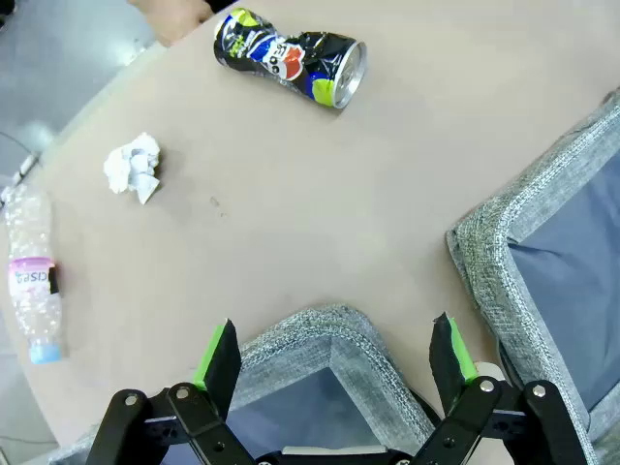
[INFO] camera range to the crumpled white paper ball at 134,168 (centimetres): 25.3
[INFO] camera depth of the dark printed can at 289,57 (centimetres): 21.8
[INFO] point 204,160 camera depth (centimetres): 26.7
[INFO] point 592,311 depth estimate (centimetres): 19.8
[INFO] depth at point 199,410 (centimetres): 8.5
[INFO] point 128,314 camera depth (centimetres): 26.4
[INFO] distance camera to point 105,228 (centimetres): 27.7
[INFO] true distance point 105,228 to point 438,274 (centimetres): 27.9
